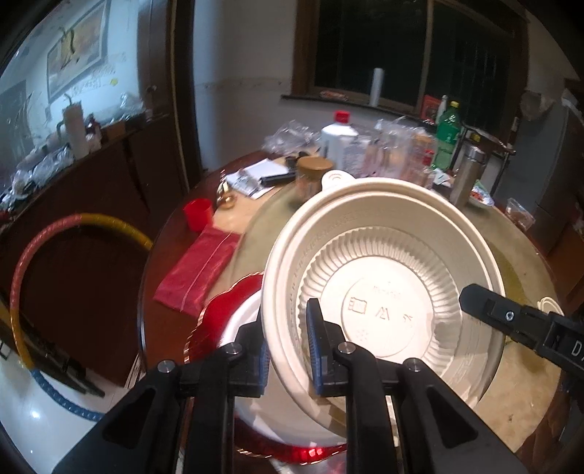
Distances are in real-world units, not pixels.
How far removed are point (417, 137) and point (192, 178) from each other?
5.283 feet

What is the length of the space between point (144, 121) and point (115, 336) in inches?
43.19

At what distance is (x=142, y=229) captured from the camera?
1.026 meters

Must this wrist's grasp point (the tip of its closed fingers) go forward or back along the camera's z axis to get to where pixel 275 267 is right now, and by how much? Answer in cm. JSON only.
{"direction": "back", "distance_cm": 3.4}

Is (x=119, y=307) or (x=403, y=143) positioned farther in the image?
(x=119, y=307)

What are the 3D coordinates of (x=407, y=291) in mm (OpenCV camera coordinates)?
(81, 31, 139)

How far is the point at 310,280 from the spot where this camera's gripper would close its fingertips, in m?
0.019

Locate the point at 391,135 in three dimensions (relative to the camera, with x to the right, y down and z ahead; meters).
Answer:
(0.257, -0.283, 0.480)

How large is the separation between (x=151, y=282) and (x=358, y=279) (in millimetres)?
329

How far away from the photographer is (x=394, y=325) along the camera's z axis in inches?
5.02

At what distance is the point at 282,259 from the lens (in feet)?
0.333

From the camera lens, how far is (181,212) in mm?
457

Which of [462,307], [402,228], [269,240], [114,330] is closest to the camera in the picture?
[462,307]

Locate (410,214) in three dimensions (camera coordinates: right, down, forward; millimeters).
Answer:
(80, -21, 133)

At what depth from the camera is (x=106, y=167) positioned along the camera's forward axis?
71.9 centimetres

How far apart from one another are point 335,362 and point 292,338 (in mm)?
21

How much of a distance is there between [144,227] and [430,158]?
1289mm

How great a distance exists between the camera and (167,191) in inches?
49.42

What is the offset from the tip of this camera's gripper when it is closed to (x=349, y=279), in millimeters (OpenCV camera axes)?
(39, -14, 10)

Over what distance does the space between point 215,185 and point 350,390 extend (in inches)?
22.12

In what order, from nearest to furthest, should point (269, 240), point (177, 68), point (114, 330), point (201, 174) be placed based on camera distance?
point (269, 240) → point (114, 330) → point (177, 68) → point (201, 174)

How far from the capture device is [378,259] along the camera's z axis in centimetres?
14.8

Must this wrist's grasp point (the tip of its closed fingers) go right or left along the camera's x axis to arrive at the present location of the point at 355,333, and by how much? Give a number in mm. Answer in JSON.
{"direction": "right", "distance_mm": 40}

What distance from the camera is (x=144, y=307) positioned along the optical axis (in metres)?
0.284

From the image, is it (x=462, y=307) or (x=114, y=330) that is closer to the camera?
(x=462, y=307)

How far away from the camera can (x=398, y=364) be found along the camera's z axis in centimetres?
7.0

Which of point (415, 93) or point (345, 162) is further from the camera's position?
point (415, 93)
